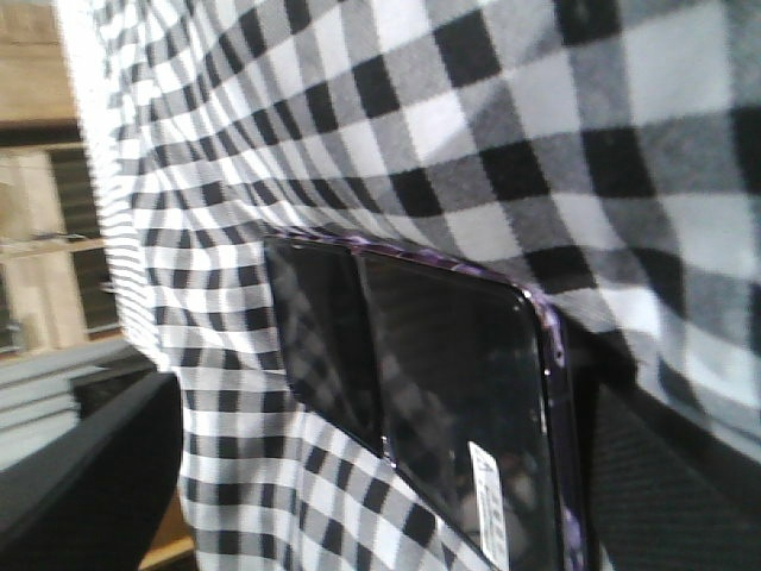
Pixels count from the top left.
gap between jaw tips and the glossy black rectangular phone seen at 464,393?
Answer: 2.0 centimetres.
